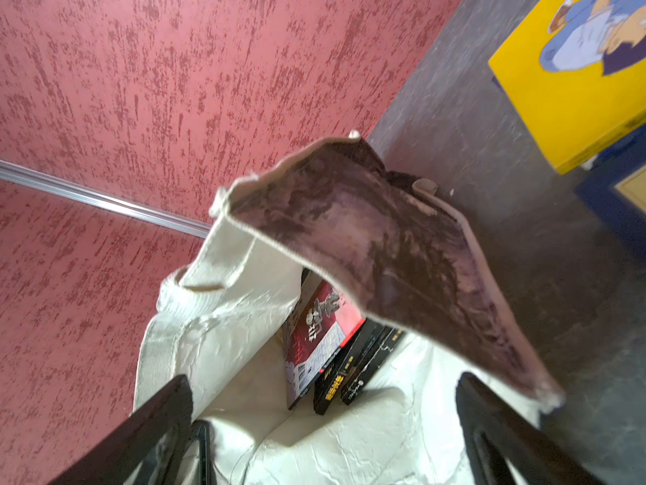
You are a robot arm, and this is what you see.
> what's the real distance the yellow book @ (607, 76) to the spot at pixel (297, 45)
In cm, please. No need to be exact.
44 centimeters
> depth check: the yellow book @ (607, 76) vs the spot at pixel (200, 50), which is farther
The spot at pixel (200, 50)
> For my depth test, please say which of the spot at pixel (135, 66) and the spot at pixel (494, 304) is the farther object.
The spot at pixel (135, 66)
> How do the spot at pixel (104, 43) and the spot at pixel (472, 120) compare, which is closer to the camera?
The spot at pixel (472, 120)
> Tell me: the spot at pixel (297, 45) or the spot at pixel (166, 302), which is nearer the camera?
The spot at pixel (166, 302)
